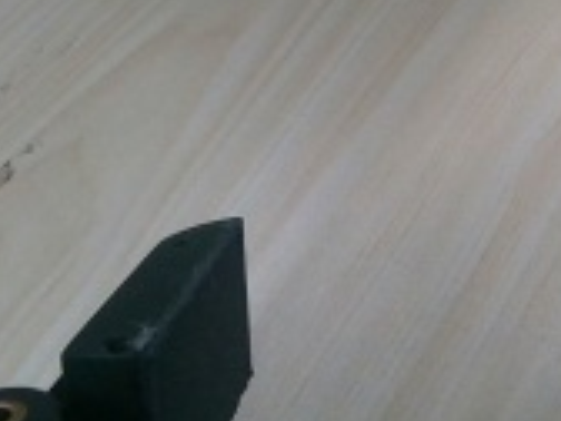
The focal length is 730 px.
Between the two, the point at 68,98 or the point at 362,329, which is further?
the point at 68,98

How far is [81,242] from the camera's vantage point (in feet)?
0.61

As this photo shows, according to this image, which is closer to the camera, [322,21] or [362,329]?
[362,329]

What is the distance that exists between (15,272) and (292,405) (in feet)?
0.26

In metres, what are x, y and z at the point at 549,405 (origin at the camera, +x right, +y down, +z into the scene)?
(0.054, 0.039, 0.138)

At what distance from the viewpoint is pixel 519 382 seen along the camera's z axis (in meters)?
0.14

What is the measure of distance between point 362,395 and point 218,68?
0.10 m

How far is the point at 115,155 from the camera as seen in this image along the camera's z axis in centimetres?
19.7

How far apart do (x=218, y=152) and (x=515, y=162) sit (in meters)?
0.07

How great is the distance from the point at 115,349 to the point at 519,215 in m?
0.11

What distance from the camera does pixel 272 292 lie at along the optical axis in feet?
0.55

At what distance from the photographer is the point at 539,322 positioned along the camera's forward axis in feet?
0.48

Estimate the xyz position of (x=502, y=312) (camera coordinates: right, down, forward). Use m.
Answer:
(0.048, 0.022, 0.150)

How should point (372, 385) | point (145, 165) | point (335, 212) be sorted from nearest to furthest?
point (372, 385) → point (335, 212) → point (145, 165)

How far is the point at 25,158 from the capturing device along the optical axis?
203mm

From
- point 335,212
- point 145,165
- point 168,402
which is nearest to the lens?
point 168,402

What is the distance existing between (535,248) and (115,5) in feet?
0.47

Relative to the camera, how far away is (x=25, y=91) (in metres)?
0.22

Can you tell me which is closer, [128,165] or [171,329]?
[171,329]

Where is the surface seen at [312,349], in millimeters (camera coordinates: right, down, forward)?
(7, 30, 157)

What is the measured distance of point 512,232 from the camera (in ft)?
0.52

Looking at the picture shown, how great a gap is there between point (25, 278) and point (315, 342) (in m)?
0.07

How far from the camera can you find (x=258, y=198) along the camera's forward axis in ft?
0.59
